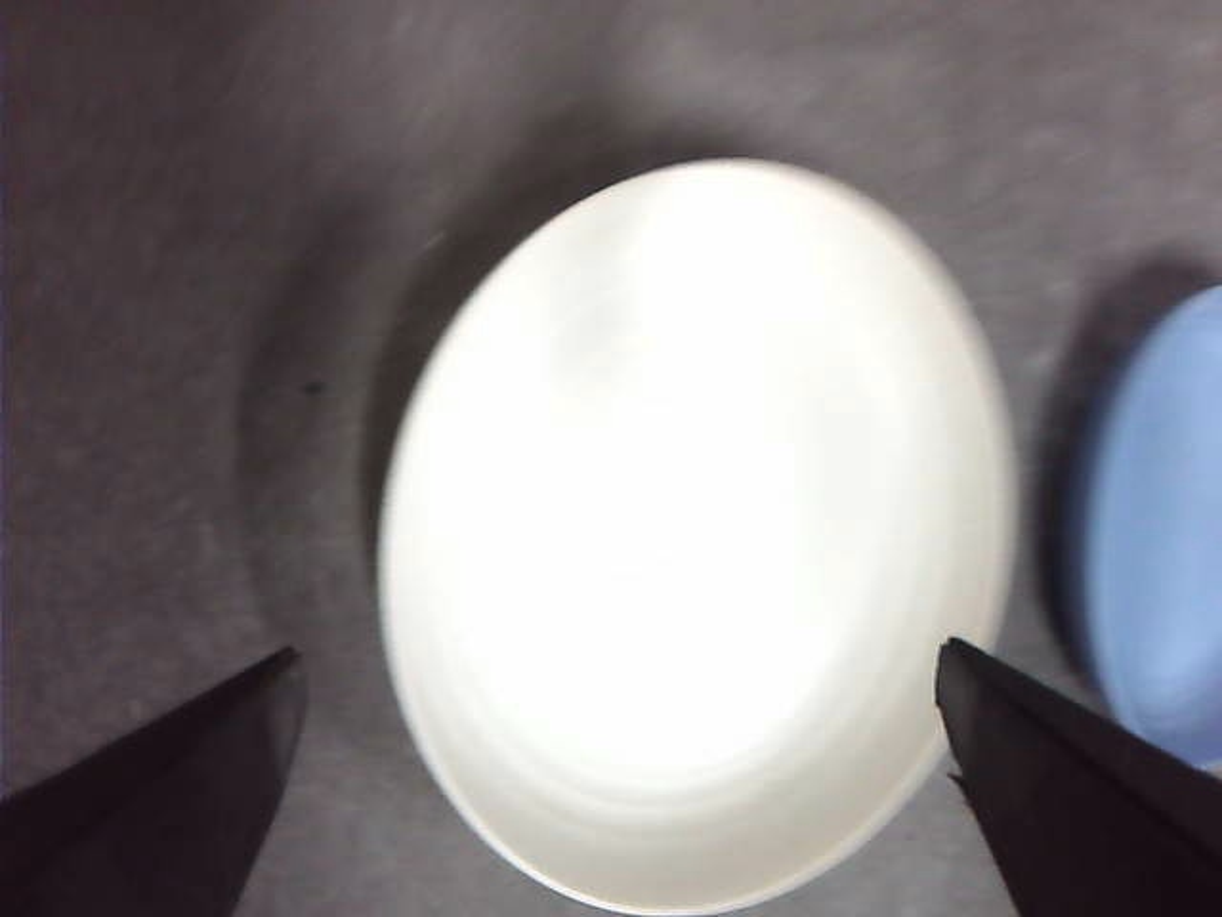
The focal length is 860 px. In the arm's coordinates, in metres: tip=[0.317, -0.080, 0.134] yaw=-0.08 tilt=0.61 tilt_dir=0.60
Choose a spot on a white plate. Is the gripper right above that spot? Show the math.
White plate: at (697, 511)
Spot straight below the gripper: (441, 588)
Error right in the picture: about 0.081 m
Error up in the picture: about 0.015 m
Picture right, in the arm's axes = (cos(yaw), sin(yaw)) = (cos(-0.08), sin(-0.08)) = (0.997, -0.080)
Picture up, in the arm's axes = (-sin(yaw), cos(yaw)) = (0.080, 0.997)
Move = error right * picture right + error up * picture up = 0.081 * (0.997, -0.080) + 0.015 * (0.080, 0.997) = (0.082, 0.008) m
Target = tip + move = (0.317, -0.080) + (0.082, 0.008) = (0.399, -0.072) m
Distance to move = sqrt(0.082^2 + 0.008^2) = 0.082 m
Lined up (within 0.02 m)? 0.082 >= 0.02, so no
